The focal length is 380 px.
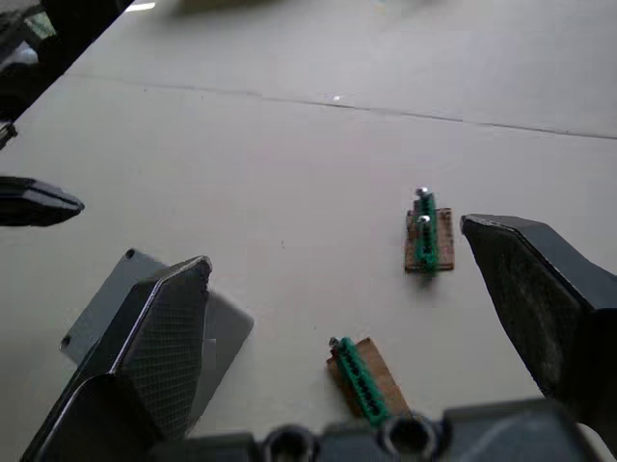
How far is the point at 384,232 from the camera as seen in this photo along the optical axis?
0.241m

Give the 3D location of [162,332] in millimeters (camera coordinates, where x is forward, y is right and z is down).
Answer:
(72, -29, 20)

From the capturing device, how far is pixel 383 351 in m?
0.200

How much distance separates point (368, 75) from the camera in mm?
331

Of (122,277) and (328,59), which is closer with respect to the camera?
(122,277)

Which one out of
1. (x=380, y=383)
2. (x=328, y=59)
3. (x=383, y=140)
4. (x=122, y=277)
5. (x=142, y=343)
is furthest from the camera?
(x=328, y=59)

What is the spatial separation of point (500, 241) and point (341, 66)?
1.029ft

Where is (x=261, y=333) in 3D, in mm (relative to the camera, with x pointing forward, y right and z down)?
(231, -29, 64)

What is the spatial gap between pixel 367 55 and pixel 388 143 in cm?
12.0

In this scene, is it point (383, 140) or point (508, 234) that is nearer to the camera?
point (508, 234)

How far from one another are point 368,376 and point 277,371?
0.191 feet

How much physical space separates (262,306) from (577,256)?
0.647ft

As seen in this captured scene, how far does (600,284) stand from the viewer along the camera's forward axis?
0.060 m

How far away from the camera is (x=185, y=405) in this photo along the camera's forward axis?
76 mm

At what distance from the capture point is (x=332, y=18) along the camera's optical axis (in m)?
0.406

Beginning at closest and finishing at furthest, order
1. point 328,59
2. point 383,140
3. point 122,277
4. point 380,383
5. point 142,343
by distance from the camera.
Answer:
point 142,343, point 380,383, point 122,277, point 383,140, point 328,59

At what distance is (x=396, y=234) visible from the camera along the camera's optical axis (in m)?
0.237

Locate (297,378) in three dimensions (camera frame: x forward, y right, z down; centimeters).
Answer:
(20.9, -0.6, 8.3)

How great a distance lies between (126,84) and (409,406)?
49.6cm

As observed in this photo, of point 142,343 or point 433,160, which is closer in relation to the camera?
point 142,343

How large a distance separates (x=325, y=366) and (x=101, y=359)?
0.162m

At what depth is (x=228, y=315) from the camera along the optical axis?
0.727 ft

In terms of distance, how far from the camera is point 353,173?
0.277 meters
